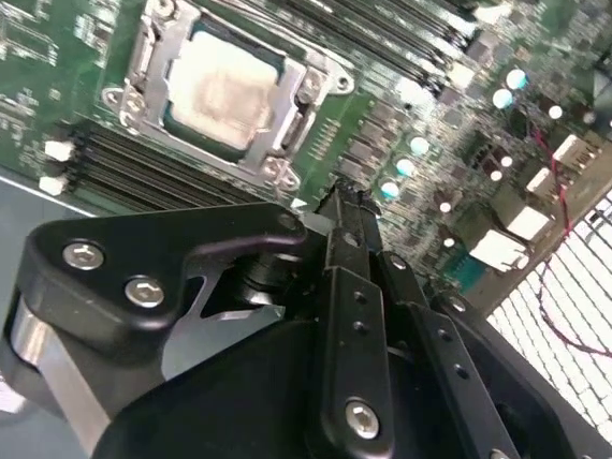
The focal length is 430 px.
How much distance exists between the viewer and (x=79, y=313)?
0.215ft

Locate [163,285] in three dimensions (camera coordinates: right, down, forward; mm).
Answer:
(-24, 10, 73)

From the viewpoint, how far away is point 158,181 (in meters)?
0.223

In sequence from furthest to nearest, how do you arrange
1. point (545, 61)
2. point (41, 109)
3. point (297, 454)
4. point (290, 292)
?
point (41, 109) → point (545, 61) → point (290, 292) → point (297, 454)

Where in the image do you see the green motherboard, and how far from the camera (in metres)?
(19, 33), 0.192 metres

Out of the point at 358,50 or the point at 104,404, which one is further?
the point at 358,50

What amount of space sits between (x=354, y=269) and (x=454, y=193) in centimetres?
13.1

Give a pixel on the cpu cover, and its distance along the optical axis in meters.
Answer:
[154,45], 0.185 meters

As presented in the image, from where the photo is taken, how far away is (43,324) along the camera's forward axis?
6.9 cm

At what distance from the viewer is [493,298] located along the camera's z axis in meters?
0.214

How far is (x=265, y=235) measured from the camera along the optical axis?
0.102 meters

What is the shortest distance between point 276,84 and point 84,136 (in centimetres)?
9.6

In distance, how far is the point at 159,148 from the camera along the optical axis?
215mm

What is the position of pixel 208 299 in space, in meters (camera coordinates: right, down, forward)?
(-0.023, 0.017, 0.104)

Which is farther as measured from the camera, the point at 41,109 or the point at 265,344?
the point at 41,109

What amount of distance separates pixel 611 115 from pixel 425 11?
0.095m

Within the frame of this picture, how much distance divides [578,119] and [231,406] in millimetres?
199

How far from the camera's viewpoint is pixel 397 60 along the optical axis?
186 millimetres

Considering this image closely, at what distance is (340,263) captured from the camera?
0.348 feet
